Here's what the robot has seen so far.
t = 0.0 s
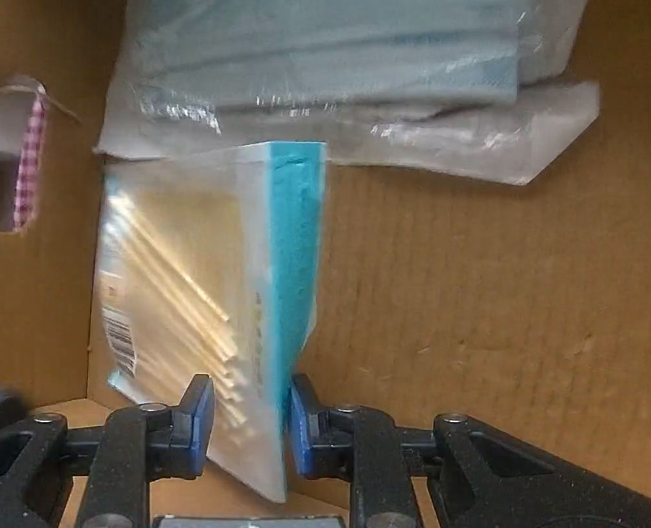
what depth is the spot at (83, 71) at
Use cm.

About 20.9cm.

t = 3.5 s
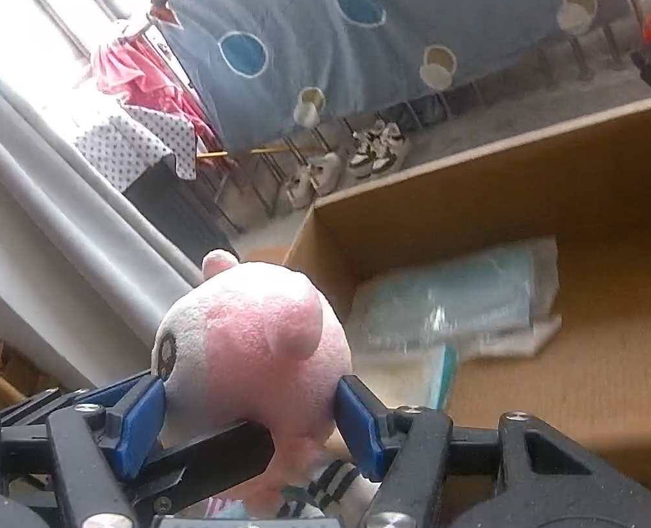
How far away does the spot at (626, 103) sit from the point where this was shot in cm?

The spot at (626, 103) sits about 122.0cm away.

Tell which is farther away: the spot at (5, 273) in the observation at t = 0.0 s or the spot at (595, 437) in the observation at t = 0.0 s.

I'd go with the spot at (5, 273) in the observation at t = 0.0 s.

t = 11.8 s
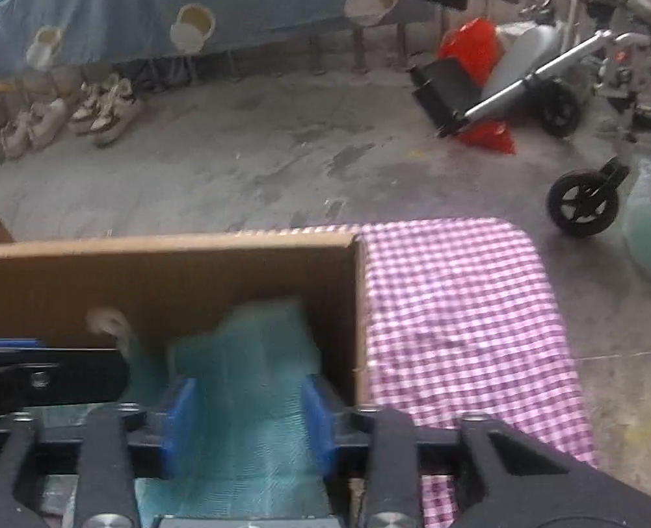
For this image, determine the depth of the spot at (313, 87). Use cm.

Maybe 142.0cm.

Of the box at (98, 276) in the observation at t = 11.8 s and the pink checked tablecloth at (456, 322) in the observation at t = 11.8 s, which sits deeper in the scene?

The pink checked tablecloth, it's more distant.

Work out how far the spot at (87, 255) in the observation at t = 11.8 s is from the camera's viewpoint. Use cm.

The camera is 20.8cm from the spot at (87, 255) in the observation at t = 11.8 s.

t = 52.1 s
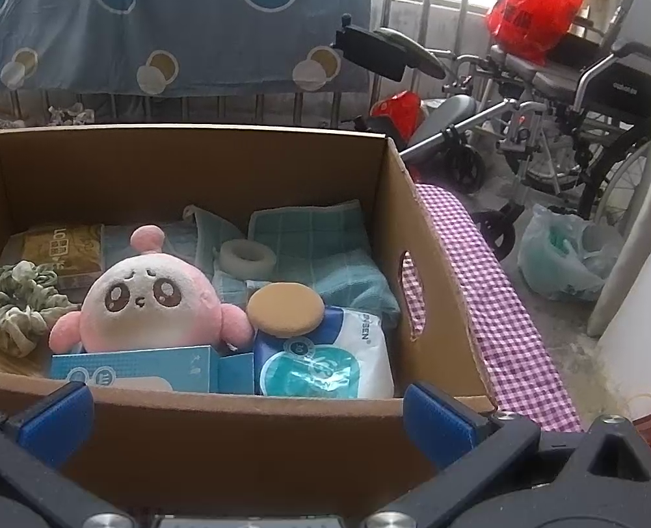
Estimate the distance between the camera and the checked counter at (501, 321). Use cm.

Looks like 41.2cm.

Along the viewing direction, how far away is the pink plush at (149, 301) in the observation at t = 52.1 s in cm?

The camera is 28.0cm from the pink plush at (149, 301) in the observation at t = 52.1 s.

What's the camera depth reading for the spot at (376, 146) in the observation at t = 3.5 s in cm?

It's roughly 172.7cm from the lens.

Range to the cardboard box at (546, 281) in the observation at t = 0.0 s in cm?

Depth: 14.5cm.

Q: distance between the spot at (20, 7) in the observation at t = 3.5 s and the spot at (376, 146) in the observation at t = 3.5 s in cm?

About 172.4cm apart.

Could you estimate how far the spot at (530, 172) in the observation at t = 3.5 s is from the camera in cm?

Roughly 38.4cm.

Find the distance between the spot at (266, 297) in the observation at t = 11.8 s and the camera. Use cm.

Estimated at 21.8cm.

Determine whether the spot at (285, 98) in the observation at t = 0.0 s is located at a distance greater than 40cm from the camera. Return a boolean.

False

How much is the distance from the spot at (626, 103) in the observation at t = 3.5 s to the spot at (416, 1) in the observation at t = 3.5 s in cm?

Straight line: 74.7cm.

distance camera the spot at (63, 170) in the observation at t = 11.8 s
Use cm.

The spot at (63, 170) in the observation at t = 11.8 s sits about 127.0cm away.

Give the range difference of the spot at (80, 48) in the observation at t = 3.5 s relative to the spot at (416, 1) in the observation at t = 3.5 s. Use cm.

By about 49.1cm.

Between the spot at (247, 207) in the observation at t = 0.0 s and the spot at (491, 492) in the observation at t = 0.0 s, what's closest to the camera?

The spot at (491, 492) in the observation at t = 0.0 s sits closer.

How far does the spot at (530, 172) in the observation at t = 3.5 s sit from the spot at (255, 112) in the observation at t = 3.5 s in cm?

~166.3cm

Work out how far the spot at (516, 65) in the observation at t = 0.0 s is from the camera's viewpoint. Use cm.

Looks like 13.5cm.

